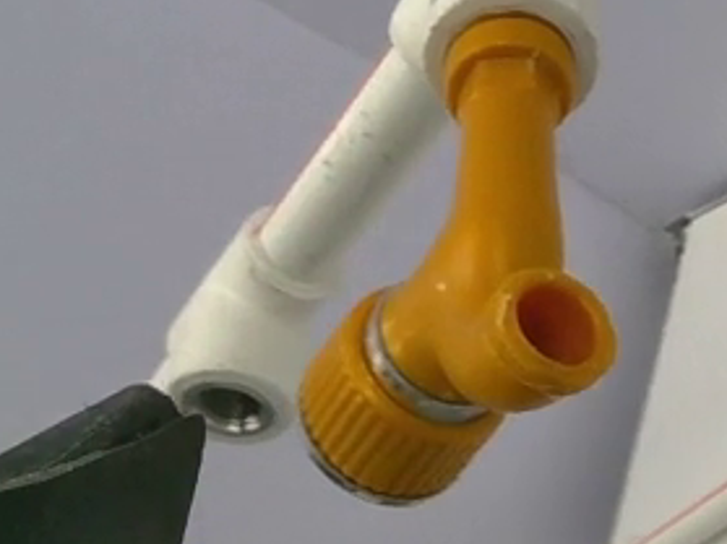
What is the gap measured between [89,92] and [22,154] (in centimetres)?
6.8

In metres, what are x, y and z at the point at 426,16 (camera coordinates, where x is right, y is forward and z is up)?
(0.014, 0.234, 0.053)

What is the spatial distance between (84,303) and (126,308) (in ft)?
0.089

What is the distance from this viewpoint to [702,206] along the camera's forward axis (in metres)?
0.927

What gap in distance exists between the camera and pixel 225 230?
83.1cm

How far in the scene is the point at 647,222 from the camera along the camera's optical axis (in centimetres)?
97.3

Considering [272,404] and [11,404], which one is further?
[11,404]

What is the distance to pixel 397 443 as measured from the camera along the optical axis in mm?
206

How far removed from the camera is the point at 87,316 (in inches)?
30.48

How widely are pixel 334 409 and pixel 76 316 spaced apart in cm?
59.0

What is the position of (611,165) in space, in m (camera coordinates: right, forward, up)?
(0.207, 0.920, 0.089)

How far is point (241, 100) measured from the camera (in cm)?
86.5

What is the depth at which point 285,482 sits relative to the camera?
0.797m

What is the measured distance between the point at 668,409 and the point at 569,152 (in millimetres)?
234

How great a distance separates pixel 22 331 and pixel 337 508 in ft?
0.799

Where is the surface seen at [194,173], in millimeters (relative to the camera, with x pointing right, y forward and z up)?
(-118, 832, 71)

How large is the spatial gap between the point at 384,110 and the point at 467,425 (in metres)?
0.100

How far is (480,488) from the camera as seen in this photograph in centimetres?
85.2

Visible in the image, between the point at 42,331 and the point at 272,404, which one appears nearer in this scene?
the point at 272,404

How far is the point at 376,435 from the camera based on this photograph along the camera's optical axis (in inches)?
8.15
